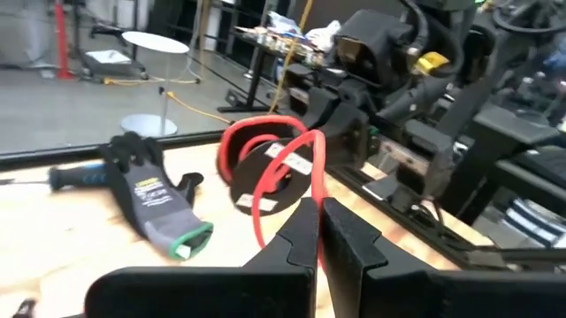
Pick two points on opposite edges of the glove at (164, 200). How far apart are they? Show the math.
True span ≈ 20.5 cm
Opposite edges: (99, 148), (210, 236)
Apparent span = √((210 - 99)² + (236 - 148)²) = 142 px
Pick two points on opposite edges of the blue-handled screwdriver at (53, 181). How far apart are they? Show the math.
True span ≈ 3.1 cm
Opposite edges: (52, 167), (54, 190)
Apparent span = √((54 - 52)² + (190 - 167)²) = 23 px
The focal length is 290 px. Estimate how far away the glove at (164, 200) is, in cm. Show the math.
Depth = focal length × true span / apparent span = 290 × 20.5 / 142 = 41.9 cm
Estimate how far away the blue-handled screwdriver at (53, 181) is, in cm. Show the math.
Depth = focal length × true span / apparent span = 290 × 3.1 / 23 = 39.1 cm
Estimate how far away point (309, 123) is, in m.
0.248
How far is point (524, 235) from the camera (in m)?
2.534
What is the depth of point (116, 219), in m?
0.377
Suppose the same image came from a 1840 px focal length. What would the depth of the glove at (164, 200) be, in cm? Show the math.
Depth = focal length × true span / apparent span = 1840 × 20.5 / 142 = 265.6 cm
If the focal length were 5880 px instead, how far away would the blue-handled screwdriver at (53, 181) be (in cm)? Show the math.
Depth = focal length × true span / apparent span = 5880 × 3.1 / 23 = 792.5 cm
